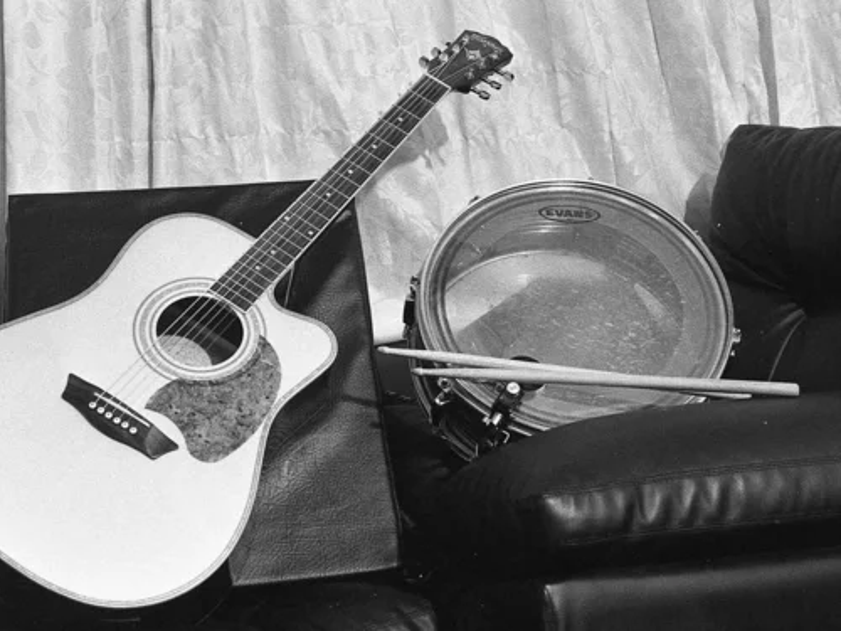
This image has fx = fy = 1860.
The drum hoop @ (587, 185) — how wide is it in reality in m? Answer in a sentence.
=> The width of the drum hoop @ (587, 185) is 0.36 m.
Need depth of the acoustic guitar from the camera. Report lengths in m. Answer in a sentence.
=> Looking through the camera, the acoustic guitar is about 2.16 m away.
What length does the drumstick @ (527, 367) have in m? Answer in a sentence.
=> In the real world, the longest dimension of the drumstick @ (527, 367) is about 0.43 m.
